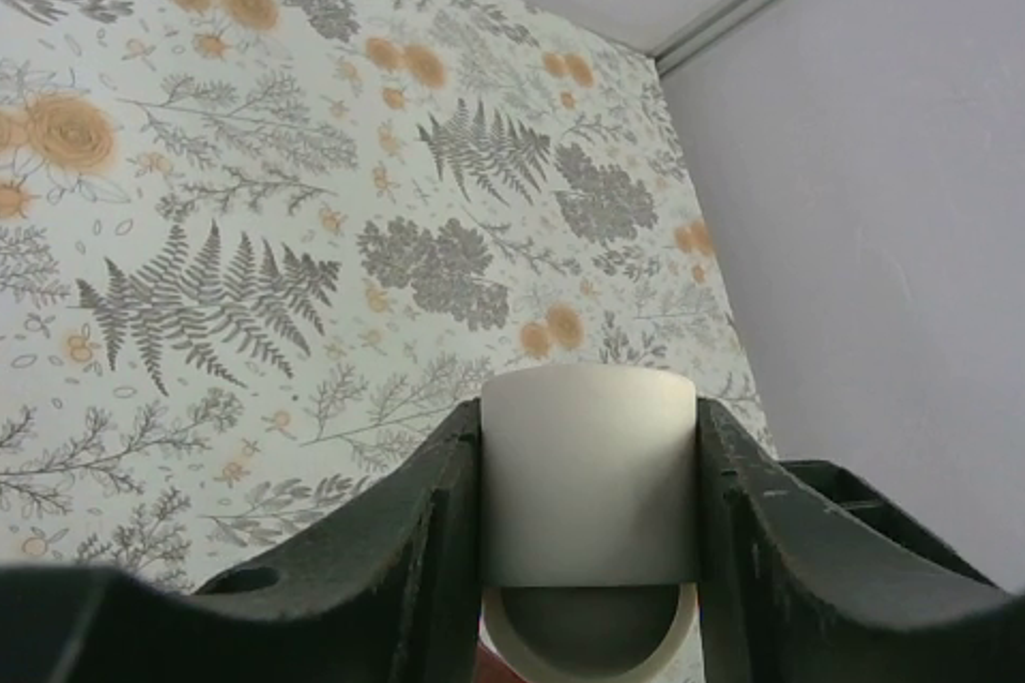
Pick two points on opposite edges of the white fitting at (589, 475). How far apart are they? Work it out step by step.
Physical size ≈ 3.2 cm
Endpoints: (589, 365), (589, 585)
Size in pixels = 585 - 365 = 220 px
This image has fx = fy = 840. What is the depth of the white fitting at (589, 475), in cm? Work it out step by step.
Distance = focal length × physical size / size in pixels = 840 × 3.2 / 220 = 12.2 cm
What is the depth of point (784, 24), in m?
0.927
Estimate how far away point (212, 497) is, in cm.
42.9
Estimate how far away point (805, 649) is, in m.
0.066
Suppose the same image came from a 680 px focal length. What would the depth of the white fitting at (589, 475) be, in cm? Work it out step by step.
Distance = focal length × physical size / size in pixels = 680 × 3.2 / 220 = 9.9 cm
